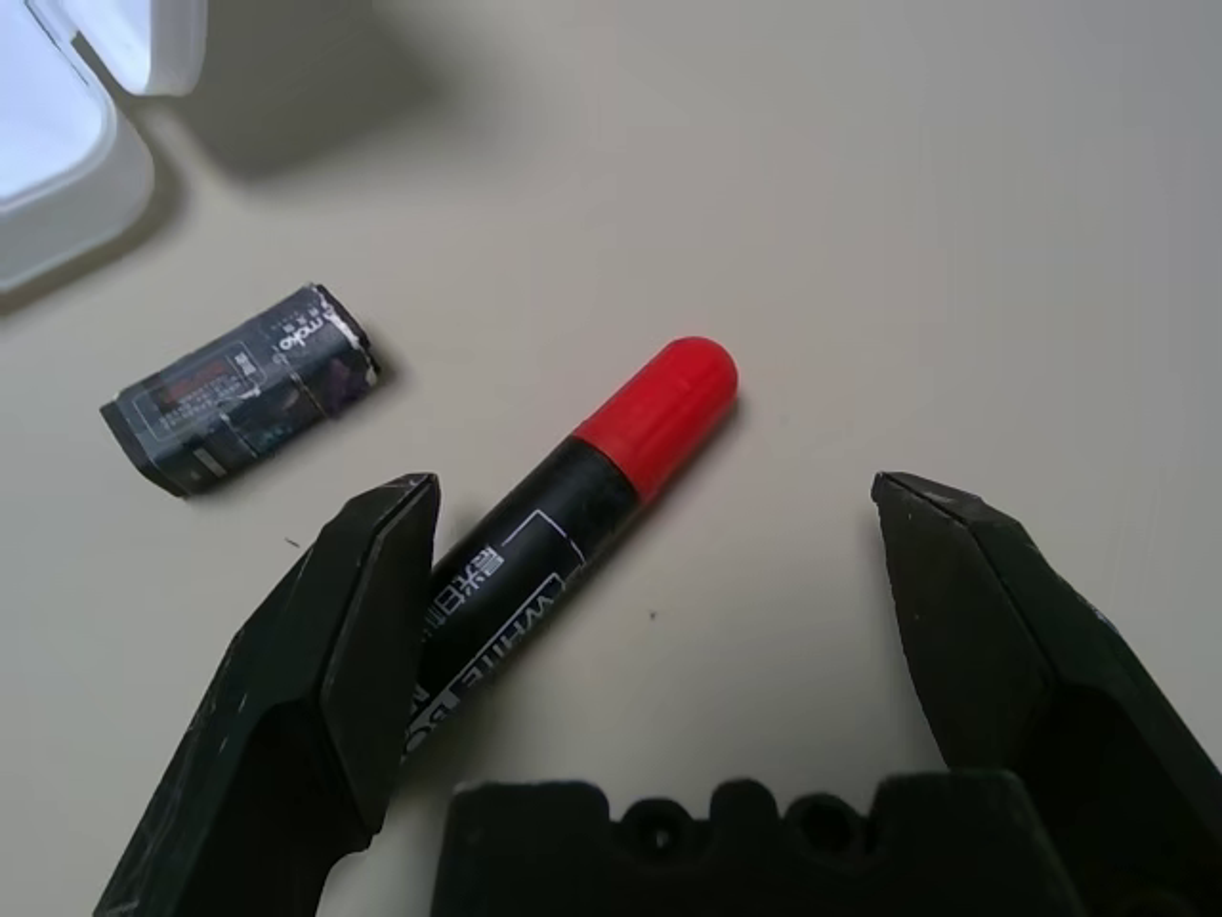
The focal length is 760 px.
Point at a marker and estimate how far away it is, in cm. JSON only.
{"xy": [506, 574], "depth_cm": 11.6}
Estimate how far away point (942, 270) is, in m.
0.161
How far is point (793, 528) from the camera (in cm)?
13.8
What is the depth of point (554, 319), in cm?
14.9
